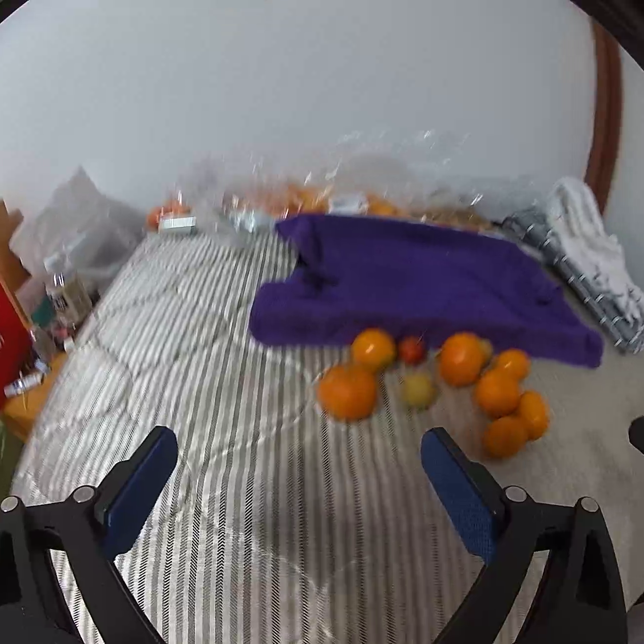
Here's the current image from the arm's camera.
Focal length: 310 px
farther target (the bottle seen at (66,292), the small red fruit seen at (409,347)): bottle
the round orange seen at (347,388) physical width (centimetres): 4.0
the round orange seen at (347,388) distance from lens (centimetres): 19.6
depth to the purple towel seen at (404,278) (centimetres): 33.0
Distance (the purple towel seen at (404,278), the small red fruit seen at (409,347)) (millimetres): 123
